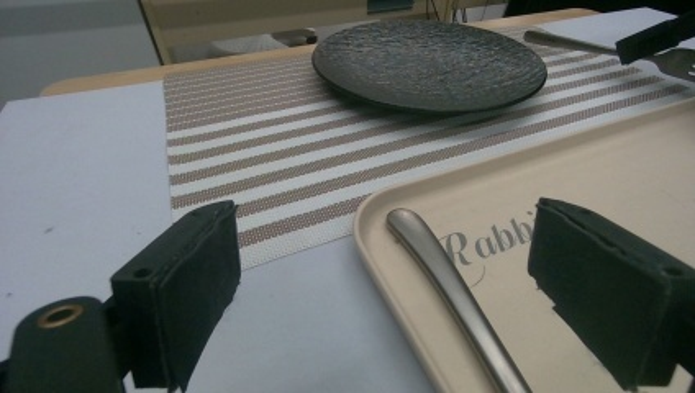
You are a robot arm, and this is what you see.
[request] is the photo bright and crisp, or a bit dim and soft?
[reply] it's a bit dim and soft, with some graininess.
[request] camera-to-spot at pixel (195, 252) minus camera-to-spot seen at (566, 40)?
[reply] -317 millimeters
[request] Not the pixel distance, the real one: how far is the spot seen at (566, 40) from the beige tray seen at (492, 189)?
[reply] 285 millimeters
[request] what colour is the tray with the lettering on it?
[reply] beige
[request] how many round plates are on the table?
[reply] just one
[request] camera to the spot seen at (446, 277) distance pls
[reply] 166 millimeters
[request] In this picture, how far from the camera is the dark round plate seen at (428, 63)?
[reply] 349 millimeters
